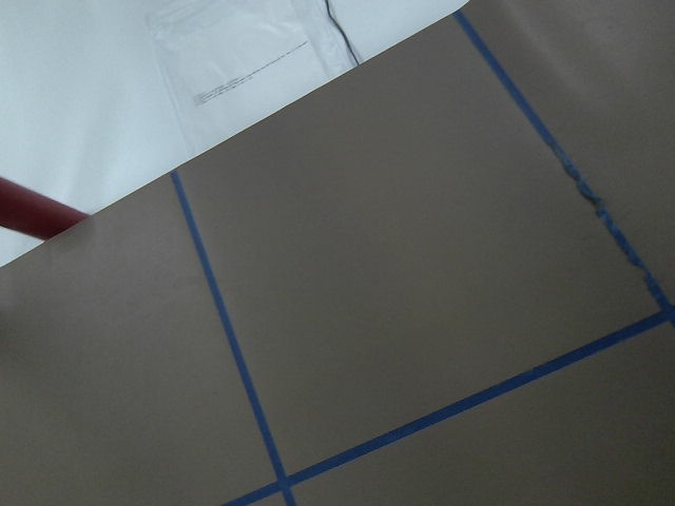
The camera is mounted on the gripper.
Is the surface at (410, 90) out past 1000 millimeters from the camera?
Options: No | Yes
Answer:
No
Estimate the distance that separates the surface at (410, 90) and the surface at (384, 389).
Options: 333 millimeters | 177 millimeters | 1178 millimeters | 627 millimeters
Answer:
333 millimeters
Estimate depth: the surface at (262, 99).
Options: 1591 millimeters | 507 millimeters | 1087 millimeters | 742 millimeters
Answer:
742 millimeters
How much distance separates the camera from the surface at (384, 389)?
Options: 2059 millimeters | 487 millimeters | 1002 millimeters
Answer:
487 millimeters
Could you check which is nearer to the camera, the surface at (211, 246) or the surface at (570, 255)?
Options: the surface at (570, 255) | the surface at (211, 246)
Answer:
the surface at (570, 255)
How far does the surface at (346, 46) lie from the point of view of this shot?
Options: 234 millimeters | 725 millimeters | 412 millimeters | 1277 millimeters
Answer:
725 millimeters
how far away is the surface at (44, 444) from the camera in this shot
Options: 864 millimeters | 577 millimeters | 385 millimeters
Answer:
577 millimeters
